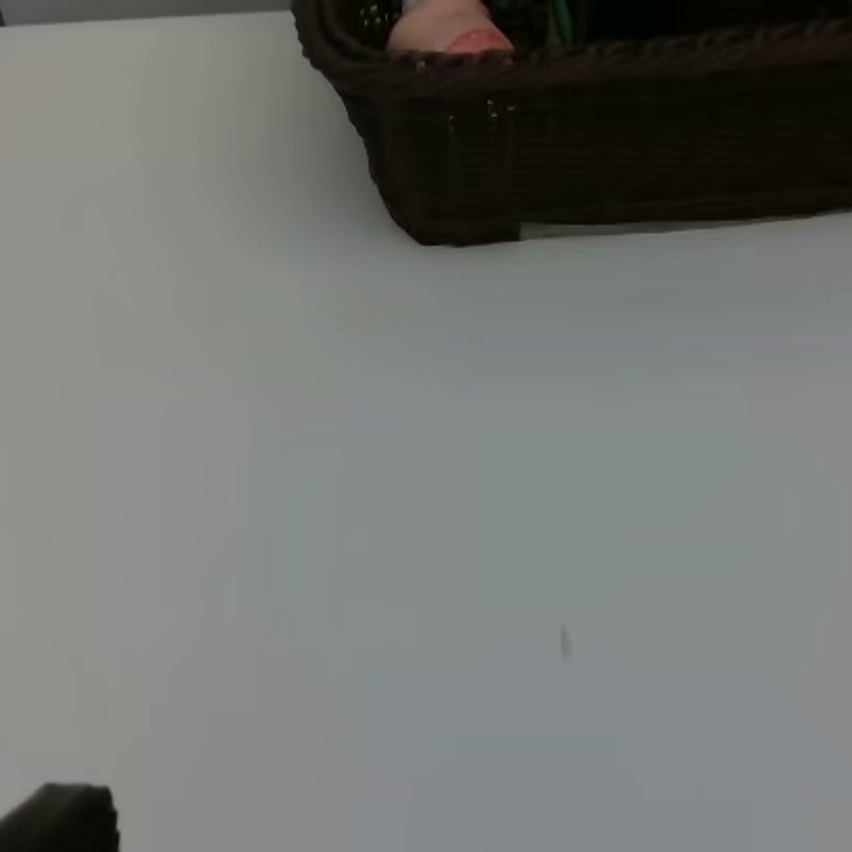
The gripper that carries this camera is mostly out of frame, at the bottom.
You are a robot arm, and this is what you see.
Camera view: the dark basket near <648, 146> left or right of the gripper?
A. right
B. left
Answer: A. right
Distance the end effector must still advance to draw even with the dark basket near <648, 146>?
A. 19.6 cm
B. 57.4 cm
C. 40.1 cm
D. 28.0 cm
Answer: C. 40.1 cm
